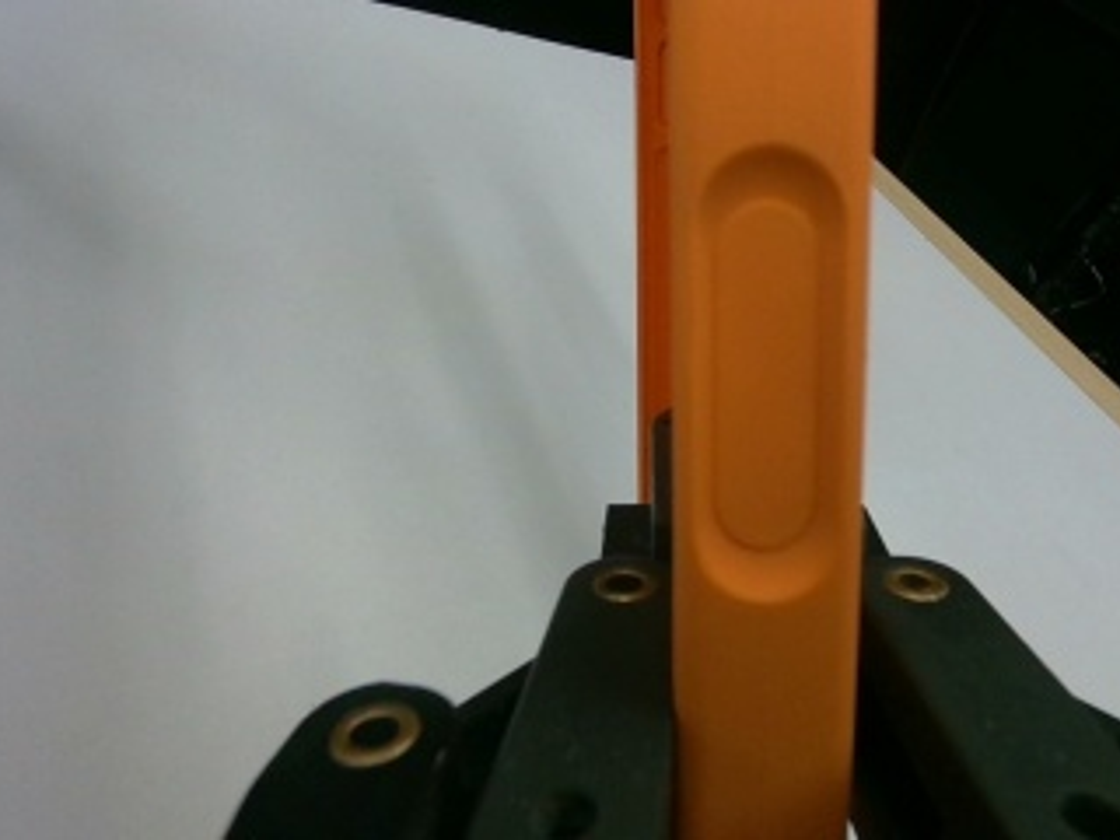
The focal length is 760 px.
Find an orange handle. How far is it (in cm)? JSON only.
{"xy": [771, 57], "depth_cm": 4.6}
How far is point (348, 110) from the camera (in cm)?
35.6
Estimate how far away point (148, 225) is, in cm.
25.4
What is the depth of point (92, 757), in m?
0.146
